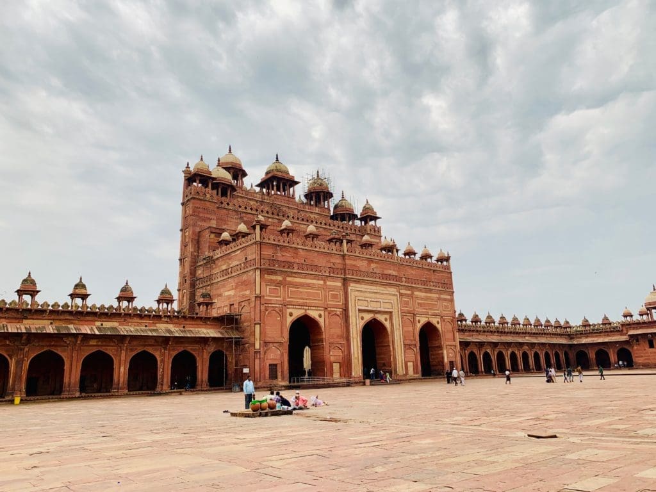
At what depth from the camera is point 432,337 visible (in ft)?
135

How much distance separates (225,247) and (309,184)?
16.7 metres

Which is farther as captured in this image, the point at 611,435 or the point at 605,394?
the point at 605,394

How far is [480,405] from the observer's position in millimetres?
14969

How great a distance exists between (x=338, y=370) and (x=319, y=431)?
77.0 feet

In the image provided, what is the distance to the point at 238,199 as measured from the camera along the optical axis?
41.3m

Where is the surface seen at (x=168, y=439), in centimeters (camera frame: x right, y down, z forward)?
(-296, 358, 919)

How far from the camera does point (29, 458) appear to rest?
290 inches

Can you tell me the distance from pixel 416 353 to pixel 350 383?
765cm

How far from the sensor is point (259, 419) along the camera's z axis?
502 inches

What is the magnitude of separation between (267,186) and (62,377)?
2465 cm

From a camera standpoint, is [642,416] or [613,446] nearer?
[613,446]

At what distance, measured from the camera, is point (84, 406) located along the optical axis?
19938 millimetres

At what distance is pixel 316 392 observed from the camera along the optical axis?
1048 inches

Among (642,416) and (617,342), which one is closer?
(642,416)

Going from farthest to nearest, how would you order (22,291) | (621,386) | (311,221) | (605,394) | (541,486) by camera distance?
(311,221)
(22,291)
(621,386)
(605,394)
(541,486)

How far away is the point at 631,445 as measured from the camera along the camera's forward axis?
698cm

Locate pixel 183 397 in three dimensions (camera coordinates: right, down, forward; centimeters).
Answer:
(-727, 763, 2497)

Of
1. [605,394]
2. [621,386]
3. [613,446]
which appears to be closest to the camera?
[613,446]

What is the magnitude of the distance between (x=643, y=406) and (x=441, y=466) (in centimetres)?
946

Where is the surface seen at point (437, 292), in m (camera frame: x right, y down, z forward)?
(9.14, 3.87, 41.28)

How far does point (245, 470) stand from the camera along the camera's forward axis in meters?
6.09

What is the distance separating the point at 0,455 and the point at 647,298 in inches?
2225
